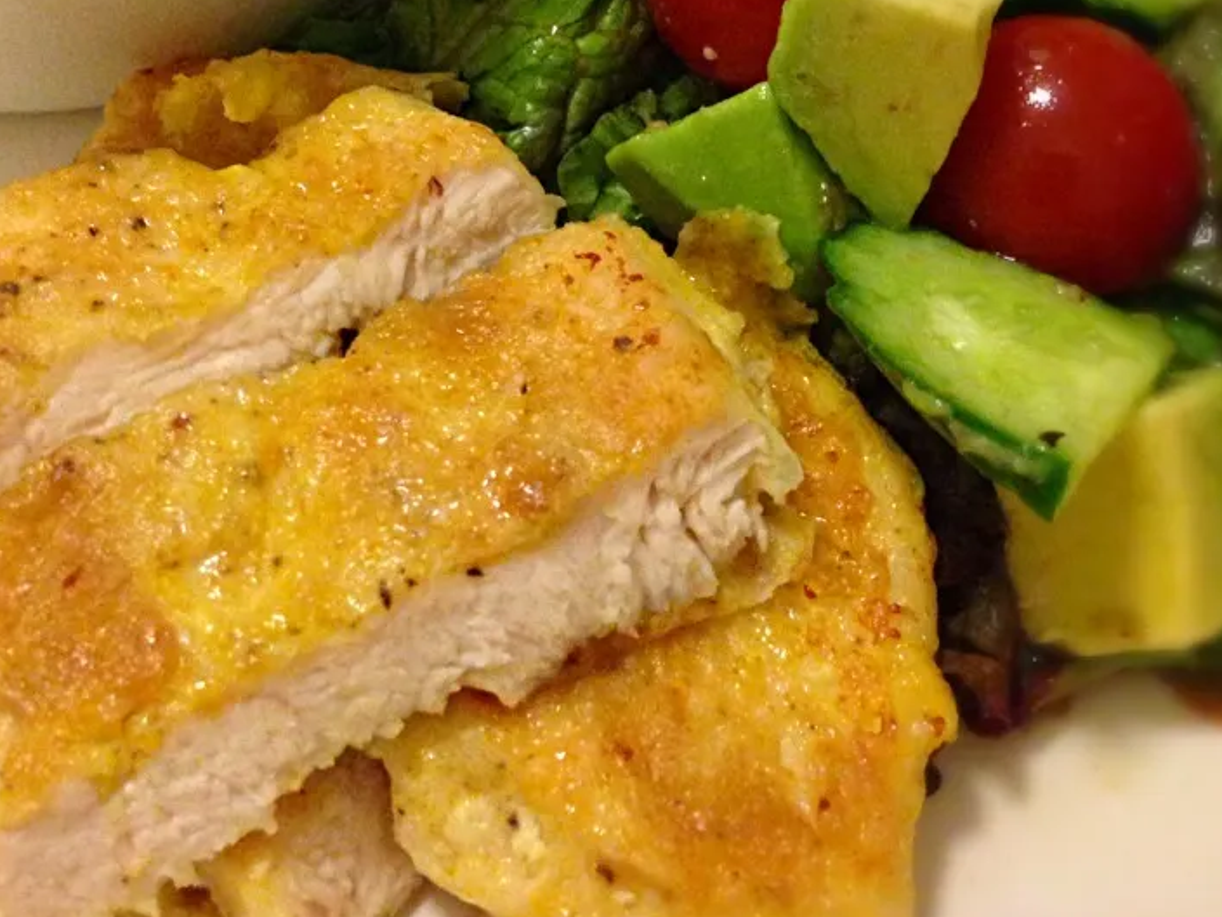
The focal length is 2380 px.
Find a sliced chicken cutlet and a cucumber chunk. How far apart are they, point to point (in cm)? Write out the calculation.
Sliced chicken cutlet: at (320, 572), depth ≈ 23.6 cm
Cucumber chunk: at (995, 353), depth ≈ 24.5 cm
Difference in the image plane ≈ 7.2 cm
Depth difference = 24.5 - 23.6 = 0.9 cm
Total distance = sqrt(difference in the image plane^2 + depth difference^2) = sqrt(7.2^2 + 0.9^2) = 7.3 cm
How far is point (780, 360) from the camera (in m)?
0.26
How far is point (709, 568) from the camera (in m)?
0.25
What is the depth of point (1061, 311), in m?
0.24
